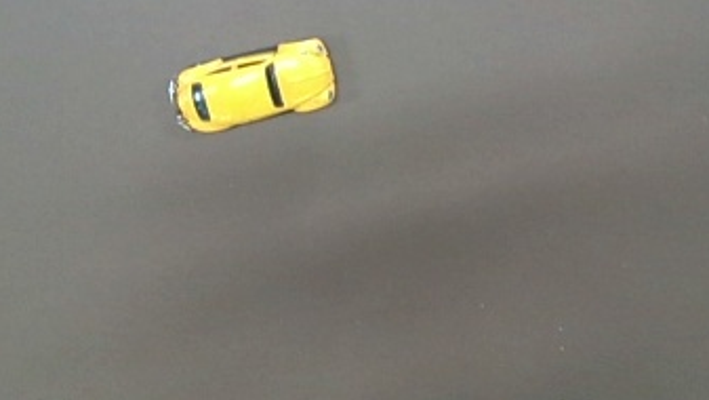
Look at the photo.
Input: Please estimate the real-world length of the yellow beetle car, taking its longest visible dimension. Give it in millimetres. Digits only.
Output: 110
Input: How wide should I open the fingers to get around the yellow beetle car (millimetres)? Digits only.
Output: 45
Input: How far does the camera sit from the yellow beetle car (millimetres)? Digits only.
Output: 531
